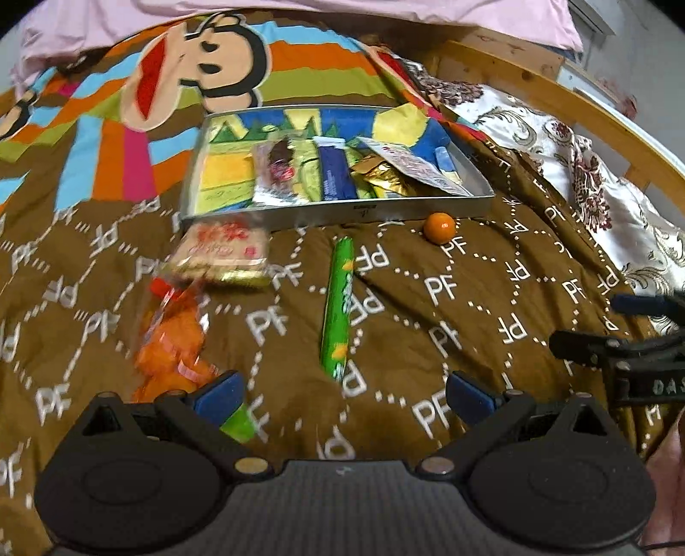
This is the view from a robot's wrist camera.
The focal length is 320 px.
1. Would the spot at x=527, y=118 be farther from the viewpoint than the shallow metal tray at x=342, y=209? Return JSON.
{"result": true}
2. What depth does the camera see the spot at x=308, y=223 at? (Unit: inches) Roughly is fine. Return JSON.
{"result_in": 12}
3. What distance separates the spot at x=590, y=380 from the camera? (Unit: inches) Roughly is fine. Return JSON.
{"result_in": 8}
